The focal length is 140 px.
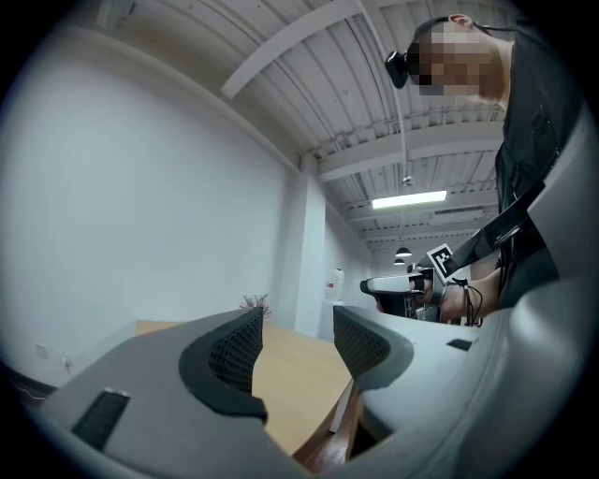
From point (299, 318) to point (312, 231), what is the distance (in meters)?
1.030

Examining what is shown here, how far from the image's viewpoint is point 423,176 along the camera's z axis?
2.034 meters

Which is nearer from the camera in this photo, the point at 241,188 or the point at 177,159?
the point at 177,159

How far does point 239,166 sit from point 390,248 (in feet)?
20.331

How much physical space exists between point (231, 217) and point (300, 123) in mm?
1450

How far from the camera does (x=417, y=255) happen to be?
477.0 centimetres

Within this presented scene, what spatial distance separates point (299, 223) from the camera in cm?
165.4

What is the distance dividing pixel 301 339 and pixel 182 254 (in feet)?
3.449

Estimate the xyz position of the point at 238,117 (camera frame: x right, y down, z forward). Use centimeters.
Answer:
(-59.5, -118.0, 105.9)

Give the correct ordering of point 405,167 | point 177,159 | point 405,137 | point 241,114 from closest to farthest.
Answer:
point 177,159 → point 241,114 → point 405,137 → point 405,167

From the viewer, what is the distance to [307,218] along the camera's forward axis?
167.1cm

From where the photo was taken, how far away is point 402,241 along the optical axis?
504.3 centimetres

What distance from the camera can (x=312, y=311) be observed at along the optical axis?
1637 mm

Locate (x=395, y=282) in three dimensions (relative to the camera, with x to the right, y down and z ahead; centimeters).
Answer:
(13.3, 6.1, 17.0)

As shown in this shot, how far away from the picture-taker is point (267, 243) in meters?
1.481

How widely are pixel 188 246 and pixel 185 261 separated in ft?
0.363

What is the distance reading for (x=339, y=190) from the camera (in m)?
2.859

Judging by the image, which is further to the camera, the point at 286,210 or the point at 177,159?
the point at 286,210

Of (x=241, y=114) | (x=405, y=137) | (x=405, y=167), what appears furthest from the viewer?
(x=405, y=167)

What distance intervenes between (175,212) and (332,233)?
2729mm

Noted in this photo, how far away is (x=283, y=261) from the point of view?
5.434ft

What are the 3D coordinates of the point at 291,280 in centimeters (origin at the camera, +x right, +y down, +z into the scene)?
(-8.7, 46.4, 152.3)

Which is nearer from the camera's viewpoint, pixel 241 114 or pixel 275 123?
pixel 241 114
